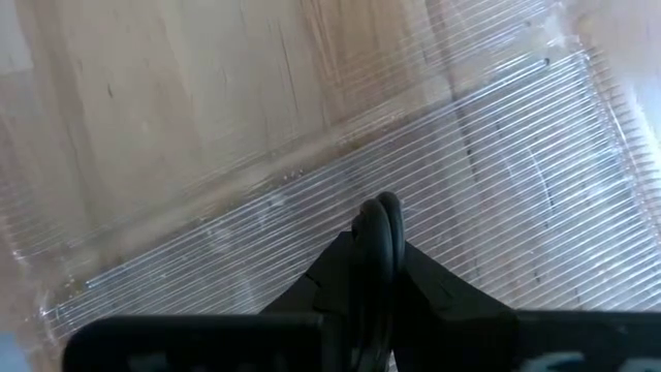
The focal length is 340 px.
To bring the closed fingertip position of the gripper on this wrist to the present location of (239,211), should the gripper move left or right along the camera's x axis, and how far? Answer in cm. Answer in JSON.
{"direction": "left", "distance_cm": 4.4}

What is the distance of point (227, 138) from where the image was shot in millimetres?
114

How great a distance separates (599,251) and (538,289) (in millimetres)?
28

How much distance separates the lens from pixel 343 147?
0.117 m

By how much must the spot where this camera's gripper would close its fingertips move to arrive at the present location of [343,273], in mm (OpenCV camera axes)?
(-9, 1, -36)

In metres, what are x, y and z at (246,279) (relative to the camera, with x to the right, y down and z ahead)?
(-0.031, 0.033, 0.115)

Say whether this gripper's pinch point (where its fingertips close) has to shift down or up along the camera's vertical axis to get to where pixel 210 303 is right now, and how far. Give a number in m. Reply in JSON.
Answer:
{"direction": "down", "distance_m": 0.022}

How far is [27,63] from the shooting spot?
0.108m

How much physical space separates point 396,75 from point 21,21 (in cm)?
12.5

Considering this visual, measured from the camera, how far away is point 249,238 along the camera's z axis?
0.378 ft

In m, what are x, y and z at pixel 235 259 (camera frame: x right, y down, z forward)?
(-0.035, 0.026, 0.115)

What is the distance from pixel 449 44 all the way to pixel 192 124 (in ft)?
0.308

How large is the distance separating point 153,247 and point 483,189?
0.386 feet

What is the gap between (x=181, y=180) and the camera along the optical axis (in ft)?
0.371

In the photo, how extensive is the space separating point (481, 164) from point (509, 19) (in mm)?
53

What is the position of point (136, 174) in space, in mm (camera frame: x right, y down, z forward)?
(-68, -4, 112)

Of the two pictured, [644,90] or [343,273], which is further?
[644,90]

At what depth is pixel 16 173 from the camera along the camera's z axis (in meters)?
0.109

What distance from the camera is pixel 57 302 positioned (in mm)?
111

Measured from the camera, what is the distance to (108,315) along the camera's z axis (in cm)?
11.2

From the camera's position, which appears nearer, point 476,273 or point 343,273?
point 343,273

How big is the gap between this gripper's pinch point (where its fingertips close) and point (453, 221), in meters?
0.034

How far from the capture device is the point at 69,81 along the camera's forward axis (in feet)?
0.359

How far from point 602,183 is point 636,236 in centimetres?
2.5
